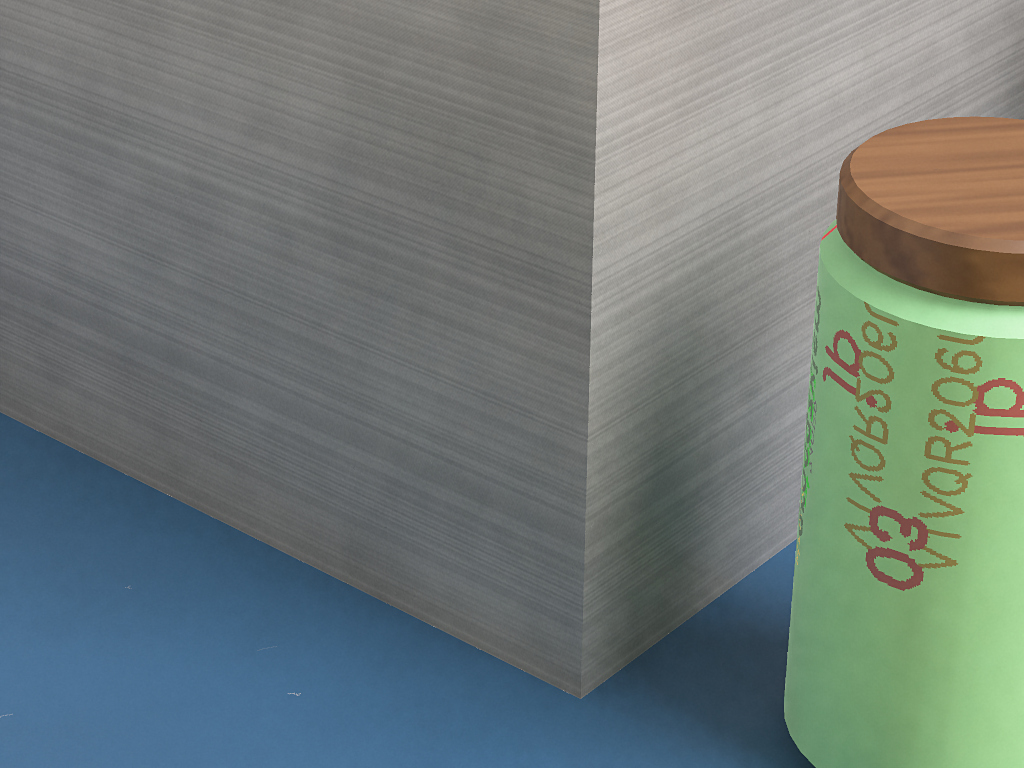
Camera-to-pixel x=859, y=149 range? Roughly is fine. Answer: 52cm or so.
Give the depth of pixel x=57, y=95 relative to the camera. Roughly is fine. Answer: Around 64cm.
How far back from the lens is pixel x=481, y=274? Roughly is fine. Answer: I'd estimate 56cm.
Please estimate how far pixel x=57, y=95 lies from pixel x=483, y=149. Roughly is fine. Answer: ~16cm
Estimate the distance that separates pixel x=772, y=246 and pixel x=859, y=149. Roughly is fine. Answer: My estimate is 8cm.
Any idea how far pixel x=395, y=712 is from pixel x=301, y=606? Roughly is fine. Answer: I get 5cm.
